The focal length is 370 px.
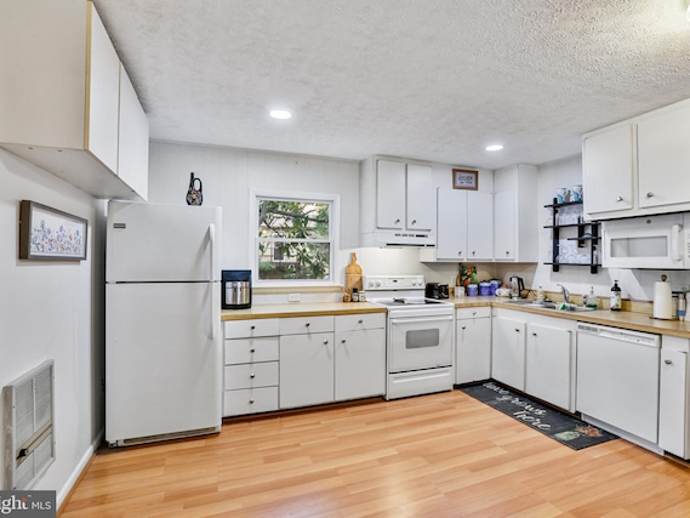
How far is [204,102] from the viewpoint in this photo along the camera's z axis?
8.56 ft

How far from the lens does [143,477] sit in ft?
7.56

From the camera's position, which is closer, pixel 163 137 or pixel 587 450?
pixel 587 450

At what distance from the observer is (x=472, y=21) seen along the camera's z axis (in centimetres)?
165

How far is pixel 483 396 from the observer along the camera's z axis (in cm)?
357

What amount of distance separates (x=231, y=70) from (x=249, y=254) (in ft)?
6.32

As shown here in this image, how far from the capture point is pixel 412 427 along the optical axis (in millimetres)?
2941

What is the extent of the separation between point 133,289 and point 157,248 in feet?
1.06

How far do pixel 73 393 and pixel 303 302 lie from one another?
203cm

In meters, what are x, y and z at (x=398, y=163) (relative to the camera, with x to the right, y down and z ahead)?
(0.58, -1.02, 3.93)

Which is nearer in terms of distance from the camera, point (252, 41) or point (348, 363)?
point (252, 41)

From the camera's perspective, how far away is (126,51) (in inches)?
77.6

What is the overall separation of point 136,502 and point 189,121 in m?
2.58

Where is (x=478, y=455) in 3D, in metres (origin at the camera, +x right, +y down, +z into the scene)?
(0.91, 1.34, 2.49)

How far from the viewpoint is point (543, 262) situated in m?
4.10

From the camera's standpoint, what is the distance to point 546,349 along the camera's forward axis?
3224 millimetres

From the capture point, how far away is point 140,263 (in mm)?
2659

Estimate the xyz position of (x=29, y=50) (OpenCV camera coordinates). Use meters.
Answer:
(-1.24, -0.82, 1.52)

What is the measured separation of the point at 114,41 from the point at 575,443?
377 cm

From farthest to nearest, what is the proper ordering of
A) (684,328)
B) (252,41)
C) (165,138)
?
(165,138), (684,328), (252,41)

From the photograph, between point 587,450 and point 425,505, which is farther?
point 587,450

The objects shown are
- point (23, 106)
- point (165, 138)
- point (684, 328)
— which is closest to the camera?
point (23, 106)

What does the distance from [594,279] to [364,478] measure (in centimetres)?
292
